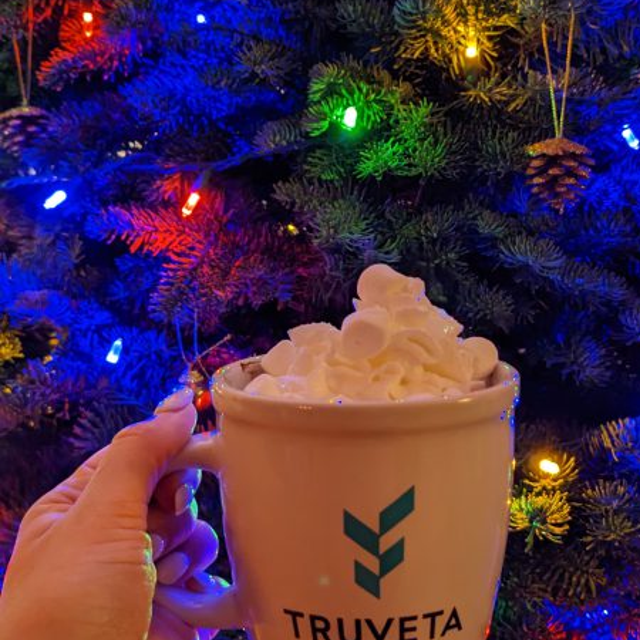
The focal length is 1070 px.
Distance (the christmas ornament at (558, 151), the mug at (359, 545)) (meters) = 0.268
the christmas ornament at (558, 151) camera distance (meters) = 0.575
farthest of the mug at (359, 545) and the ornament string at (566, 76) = ornament string
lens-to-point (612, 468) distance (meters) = 0.630
